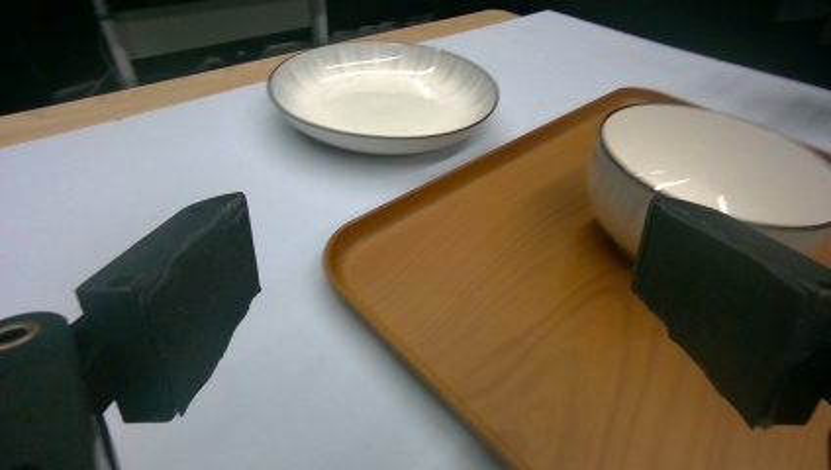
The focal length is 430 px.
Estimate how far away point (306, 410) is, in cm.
17.2
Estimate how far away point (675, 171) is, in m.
0.228
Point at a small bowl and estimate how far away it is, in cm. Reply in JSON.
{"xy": [391, 98], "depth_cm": 37.8}
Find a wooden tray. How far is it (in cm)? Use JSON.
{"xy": [477, 269], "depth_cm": 23.4}
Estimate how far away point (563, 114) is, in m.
0.390
